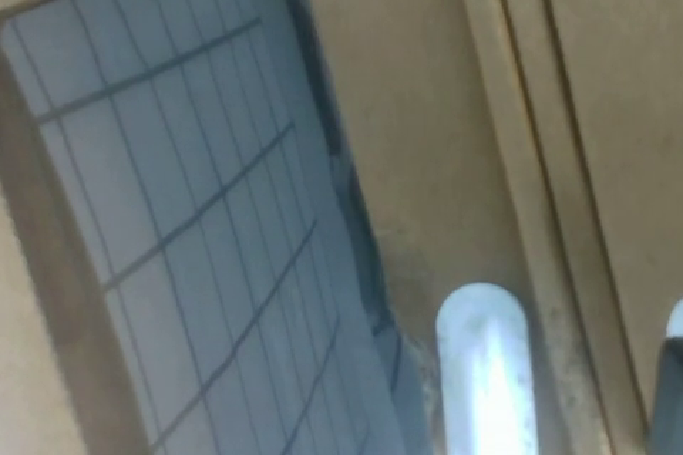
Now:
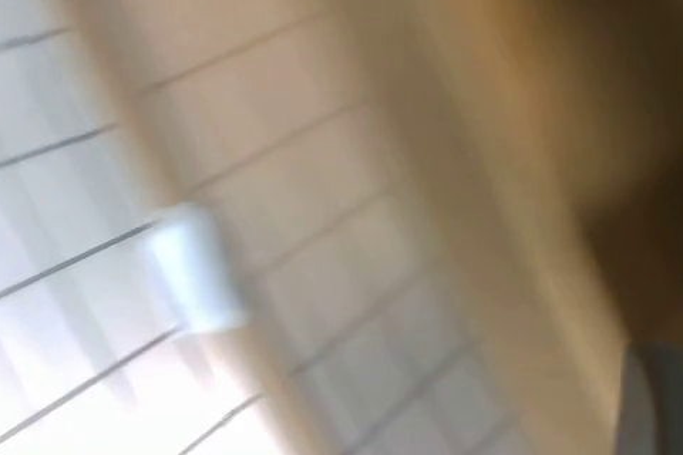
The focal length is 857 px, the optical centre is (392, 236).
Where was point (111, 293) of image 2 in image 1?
out of view
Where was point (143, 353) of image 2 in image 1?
out of view
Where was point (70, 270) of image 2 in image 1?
out of view
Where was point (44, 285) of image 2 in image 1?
out of view
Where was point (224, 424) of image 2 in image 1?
out of view
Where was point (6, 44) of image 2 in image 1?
out of view
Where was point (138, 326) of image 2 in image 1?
out of view
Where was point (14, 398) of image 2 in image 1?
out of view
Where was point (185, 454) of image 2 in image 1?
out of view
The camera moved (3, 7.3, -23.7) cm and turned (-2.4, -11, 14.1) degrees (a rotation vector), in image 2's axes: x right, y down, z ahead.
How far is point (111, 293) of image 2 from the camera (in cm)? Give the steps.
In image 1: out of view, so can't triangulate
Estimated depth ~ 38.0 cm
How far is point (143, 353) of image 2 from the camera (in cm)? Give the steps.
In image 1: out of view, so can't triangulate
Estimated depth ~ 38.0 cm
